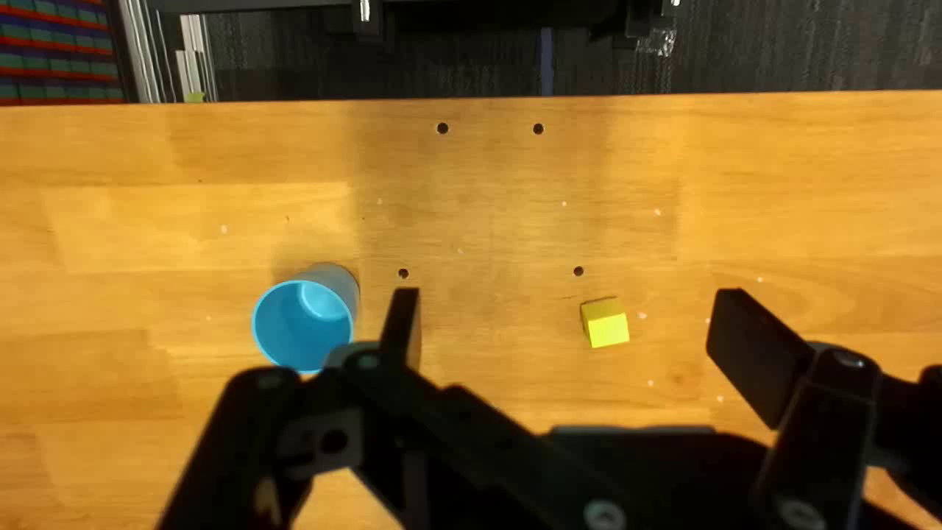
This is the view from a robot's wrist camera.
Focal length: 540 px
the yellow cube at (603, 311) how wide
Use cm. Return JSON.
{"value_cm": 3.8}
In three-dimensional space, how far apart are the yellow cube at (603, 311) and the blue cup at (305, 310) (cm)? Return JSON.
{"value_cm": 27.6}
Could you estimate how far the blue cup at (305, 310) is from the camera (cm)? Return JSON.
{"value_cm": 50.6}
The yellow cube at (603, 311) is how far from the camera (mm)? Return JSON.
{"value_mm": 489}
